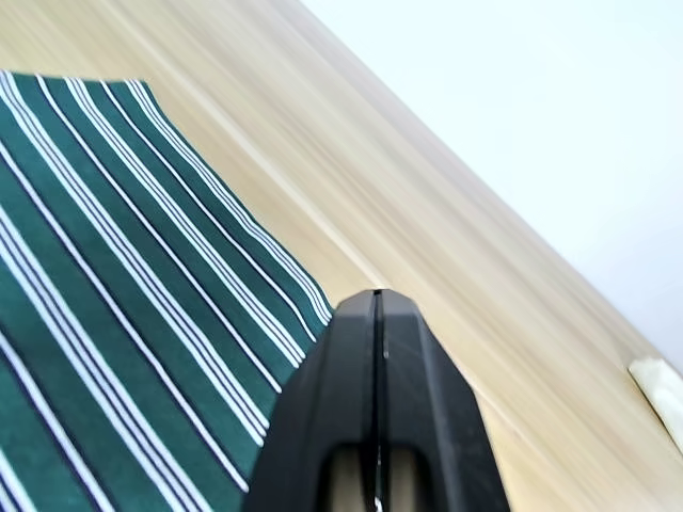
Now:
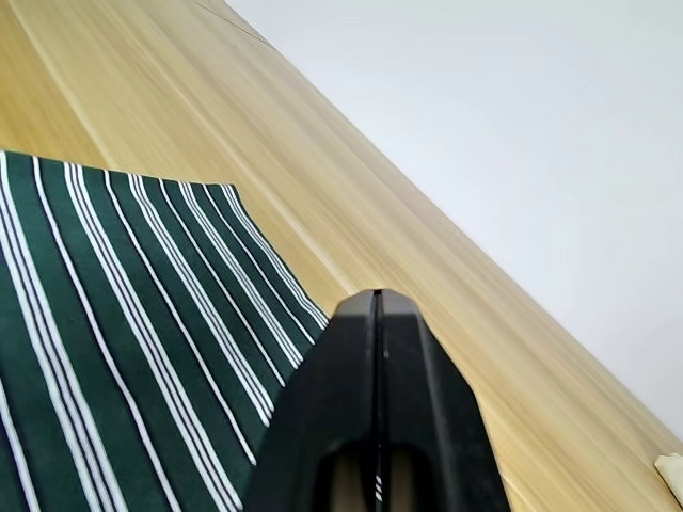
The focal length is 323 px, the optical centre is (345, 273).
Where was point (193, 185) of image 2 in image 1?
[88, 82]
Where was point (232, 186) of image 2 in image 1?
[142, 82]
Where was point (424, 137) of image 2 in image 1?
[398, 24]
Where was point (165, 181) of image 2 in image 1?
[47, 79]
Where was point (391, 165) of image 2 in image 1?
[361, 64]
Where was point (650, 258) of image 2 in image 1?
[640, 160]
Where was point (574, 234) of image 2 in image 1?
[563, 136]
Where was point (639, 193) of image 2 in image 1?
[636, 85]
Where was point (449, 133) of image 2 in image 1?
[427, 18]
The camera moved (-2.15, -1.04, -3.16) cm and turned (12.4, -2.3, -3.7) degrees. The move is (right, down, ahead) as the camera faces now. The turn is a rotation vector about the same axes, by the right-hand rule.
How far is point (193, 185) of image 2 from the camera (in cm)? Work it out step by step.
Match in image 1: (88, 82)
Lens distortion: small
Without the rotation = (88, 82) rotated by (-12.4, 2.3, 3.7) degrees = (141, 157)
Shift in x = 141 - 193 = -52 px
Pixels from centre = 141 - 345 = -204 px
Depth = (focal length × move right - pixels from centre × move ahead) / shift = (323 × (-2.15) - (-204) × (-3.16)) / (-52) = (-694.45 - 644.64) / (-52) = -1339.09 / (-52) = 25.8 cm
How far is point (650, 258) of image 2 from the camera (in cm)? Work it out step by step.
Match in image 1: (640, 160)
Lens distortion: small
Without the rotation = (640, 160) rotated by (-12.4, 2.3, 3.7) degrees = (655, 250)
Shift in y = 250 - 258 = -8 px, too small to triangulate
Depth by eye ≈ 48.5 cm
